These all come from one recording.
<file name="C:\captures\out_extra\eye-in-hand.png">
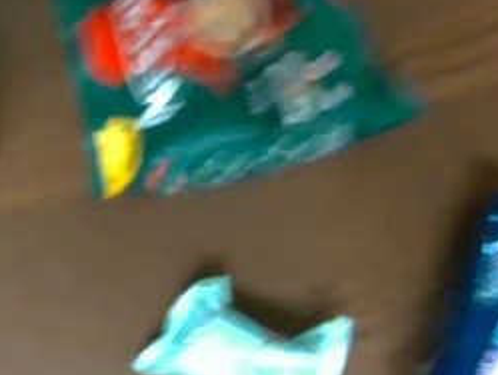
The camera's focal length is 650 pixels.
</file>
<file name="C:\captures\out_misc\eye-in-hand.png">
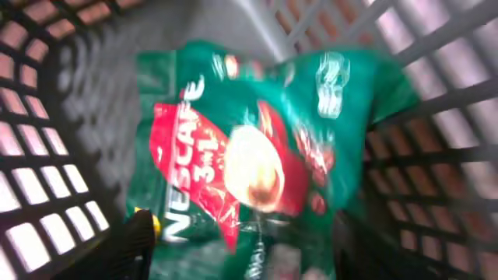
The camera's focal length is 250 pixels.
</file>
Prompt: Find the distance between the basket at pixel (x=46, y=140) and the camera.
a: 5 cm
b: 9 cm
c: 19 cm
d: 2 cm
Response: c

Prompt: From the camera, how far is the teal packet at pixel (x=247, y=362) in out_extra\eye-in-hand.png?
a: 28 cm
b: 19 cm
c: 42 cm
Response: c

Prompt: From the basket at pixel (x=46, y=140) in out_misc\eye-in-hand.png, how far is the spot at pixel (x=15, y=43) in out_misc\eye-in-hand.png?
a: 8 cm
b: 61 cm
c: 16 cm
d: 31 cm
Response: a

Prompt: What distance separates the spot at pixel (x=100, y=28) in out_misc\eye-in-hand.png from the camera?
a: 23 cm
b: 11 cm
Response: a

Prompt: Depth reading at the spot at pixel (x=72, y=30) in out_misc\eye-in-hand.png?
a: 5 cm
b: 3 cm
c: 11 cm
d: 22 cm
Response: d

